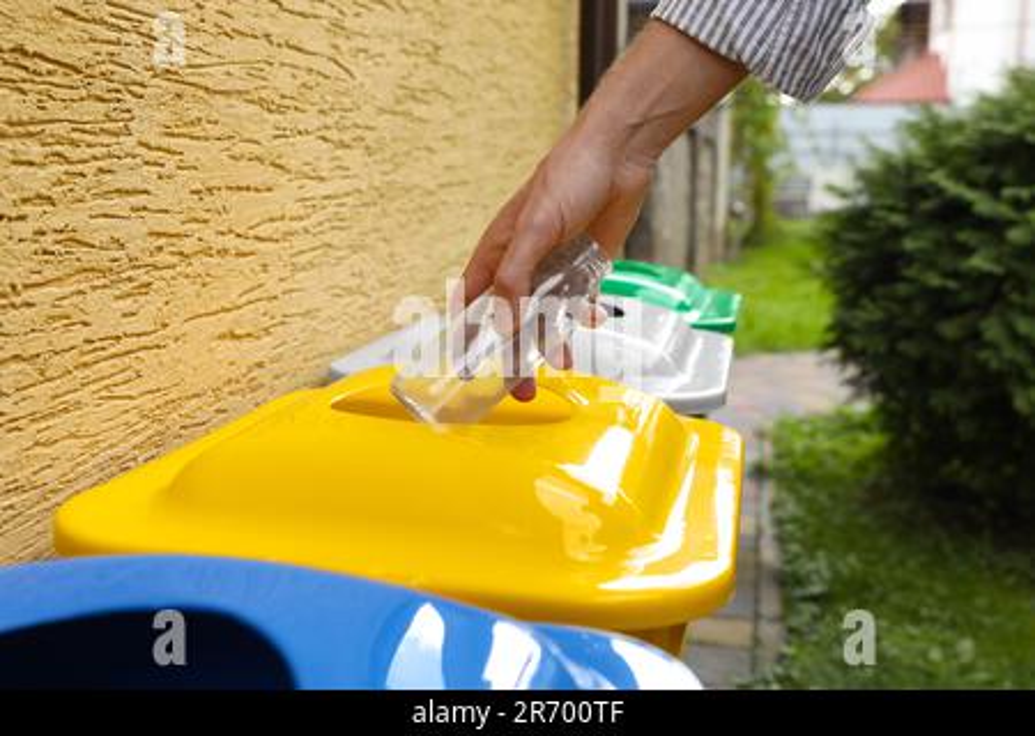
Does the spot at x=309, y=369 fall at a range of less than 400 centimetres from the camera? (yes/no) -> Yes
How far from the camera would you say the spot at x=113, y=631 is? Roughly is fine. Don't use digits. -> Ninety-four centimetres
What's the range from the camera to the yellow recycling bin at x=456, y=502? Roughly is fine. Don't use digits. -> One hundred four centimetres
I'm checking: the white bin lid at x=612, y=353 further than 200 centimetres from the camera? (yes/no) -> No
